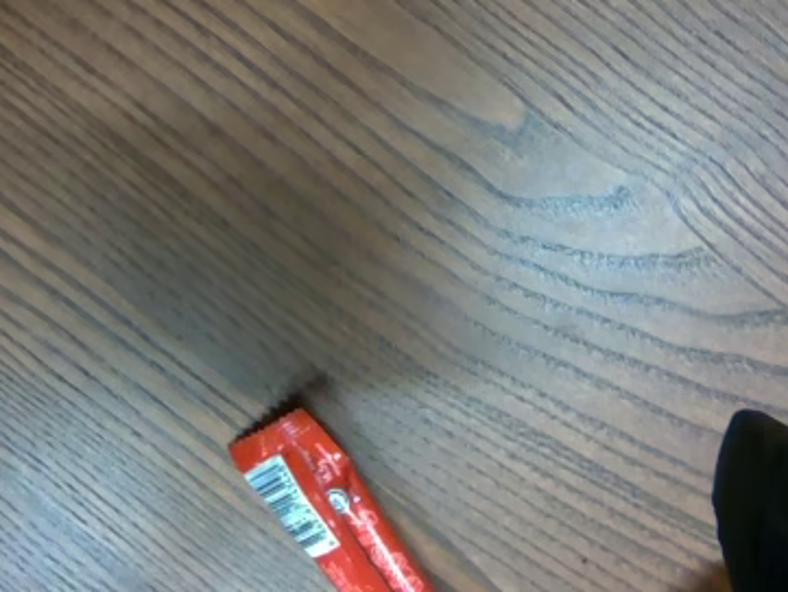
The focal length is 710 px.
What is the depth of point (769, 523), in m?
0.081
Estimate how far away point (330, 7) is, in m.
0.213
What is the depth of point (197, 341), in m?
0.223
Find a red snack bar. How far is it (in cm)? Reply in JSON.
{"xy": [291, 459], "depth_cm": 21.5}
